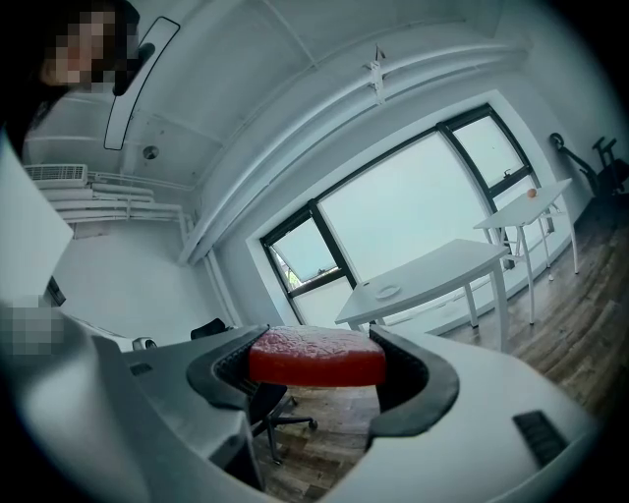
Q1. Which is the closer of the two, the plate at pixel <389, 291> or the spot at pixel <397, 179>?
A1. the plate at pixel <389, 291>

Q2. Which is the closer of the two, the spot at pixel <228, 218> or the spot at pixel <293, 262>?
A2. the spot at pixel <228, 218>

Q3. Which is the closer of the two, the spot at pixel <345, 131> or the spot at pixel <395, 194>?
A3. the spot at pixel <345, 131>

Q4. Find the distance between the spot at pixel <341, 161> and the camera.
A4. 1.20 meters

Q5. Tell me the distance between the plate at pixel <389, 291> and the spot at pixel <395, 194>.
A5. 1.09 meters

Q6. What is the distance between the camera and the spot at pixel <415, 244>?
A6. 1.34 meters

